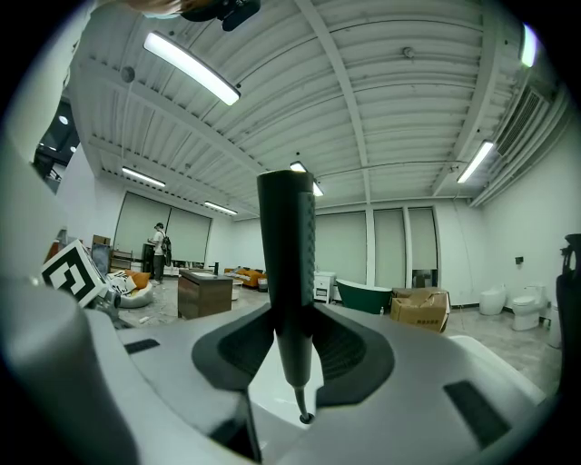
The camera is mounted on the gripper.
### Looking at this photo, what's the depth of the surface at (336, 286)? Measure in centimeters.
about 345.2 centimeters

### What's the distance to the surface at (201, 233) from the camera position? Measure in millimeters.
about 4949 millimeters

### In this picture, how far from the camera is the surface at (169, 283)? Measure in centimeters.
about 290.6 centimeters

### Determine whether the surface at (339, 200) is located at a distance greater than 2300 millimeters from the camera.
yes

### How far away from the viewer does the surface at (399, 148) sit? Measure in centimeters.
about 174.6 centimeters

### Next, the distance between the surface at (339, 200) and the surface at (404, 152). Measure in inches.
about 85.3 inches

